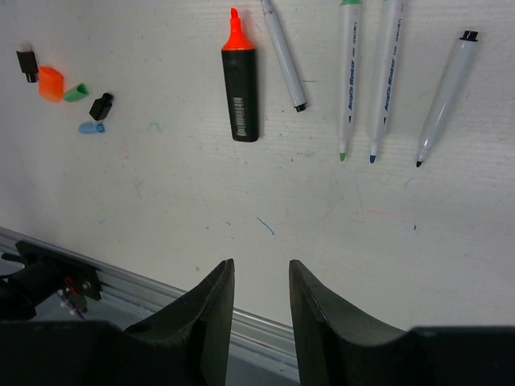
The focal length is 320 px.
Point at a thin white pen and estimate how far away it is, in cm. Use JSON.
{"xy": [392, 19], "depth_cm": 19.3}
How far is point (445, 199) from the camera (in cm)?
23.3
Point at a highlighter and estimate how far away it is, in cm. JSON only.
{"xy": [238, 51], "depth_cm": 23.3}
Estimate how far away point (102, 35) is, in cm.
29.8
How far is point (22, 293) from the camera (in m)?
0.483
